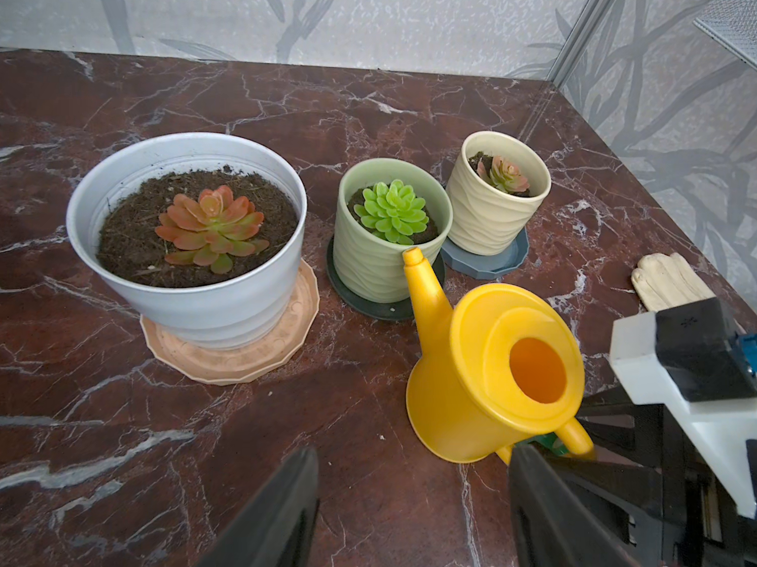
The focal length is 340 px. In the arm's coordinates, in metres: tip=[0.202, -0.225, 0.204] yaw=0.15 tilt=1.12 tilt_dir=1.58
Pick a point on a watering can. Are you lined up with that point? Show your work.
Watering can: at (495, 388)
Going straight down, the gripper lands at: (335, 509)
Offset right in the picture ≈ 0.070 m
Offset up in the picture ≈ 0.049 m
Picture right, in the arm's axes = (cos(yaw), sin(yaw)) = (cos(0.15), sin(0.15)) = (0.989, 0.149)
Picture up, in the arm's axes = (-sin(yaw), cos(yaw)) = (-0.149, 0.989)
Move = offset right × picture right + offset up × picture up = 0.070 × (0.989, 0.149) + 0.049 × (-0.149, 0.989) = (0.062, 0.059) m
New position = tip + move = (0.202, -0.225) + (0.062, 0.059) = (0.264, -0.166) m
Length of the move = √(0.062² + 0.059²) = 0.086 m
Lined up (within 0.02 m)? 0.086 ≥ 0.02, so no
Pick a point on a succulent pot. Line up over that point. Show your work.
Succulent pot: at (492, 215)
Going straight down, the gripper lands at: (335, 509)
Offset right in the picture ≈ 0.122 m
Offset up in the picture ≈ 0.237 m
Picture right, in the arm's axes = (cos(yaw), sin(yaw)) = (cos(0.15), sin(0.15)) = (0.989, 0.149)
Picture up, in the arm's axes = (-sin(yaw), cos(yaw)) = (-0.149, 0.989)
Move = offset right × picture right + offset up × picture up = 0.122 × (0.989, 0.149) + 0.237 × (-0.149, 0.989) = (0.085, 0.253) m
New position = tip + move = (0.202, -0.225) + (0.085, 0.253) = (0.287, 0.028) m
Length of the move = √(0.085² + 0.253²) = 0.267 m
Lined up before the move (within 0.02 m)? 0.267 ≥ 0.02, so no
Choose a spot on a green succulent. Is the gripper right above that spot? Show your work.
Green succulent: at (394, 215)
Going straight down, the gripper lands at: (335, 509)
Offset right in the picture ≈ 0.015 m
Offset up in the picture ≈ 0.196 m
Picture right, in the arm's axes = (cos(yaw), sin(yaw)) = (cos(0.15), sin(0.15)) = (0.989, 0.149)
Picture up, in the arm's axes = (-sin(yaw), cos(yaw)) = (-0.149, 0.989)
Move = offset right × picture right + offset up × picture up = 0.015 × (0.989, 0.149) + 0.196 × (-0.149, 0.989) = (-0.014, 0.196) m
New position = tip + move = (0.202, -0.225) + (-0.014, 0.196) = (0.188, -0.029) m
Length of the move = √((-0.014)² + 0.196²) = 0.196 m
Lined up (within 0.02 m)? 0.196 ≥ 0.02, so no
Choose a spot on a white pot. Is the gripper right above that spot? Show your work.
White pot: at (221, 314)
Going straight down, the gripper lands at: (335, 509)
Offset right in the picture ≈ -0.091 m
Offset up in the picture ≈ 0.090 m
Picture right, in the arm's axes = (cos(yaw), sin(yaw)) = (cos(0.15), sin(0.15)) = (0.989, 0.149)
Picture up, in the arm's axes = (-sin(yaw), cos(yaw)) = (-0.149, 0.989)
Move = offset right × picture right + offset up × picture up = -0.091 × (0.989, 0.149) + 0.090 × (-0.149, 0.989) = (-0.103, 0.075) m
New position = tip + move = (0.202, -0.225) + (-0.103, 0.075) = (0.099, -0.150) m
Length of the move = √((-0.103)² + 0.075²) = 0.127 m
Lined up (within 0.02 m)? 0.127 ≥ 0.02, so no
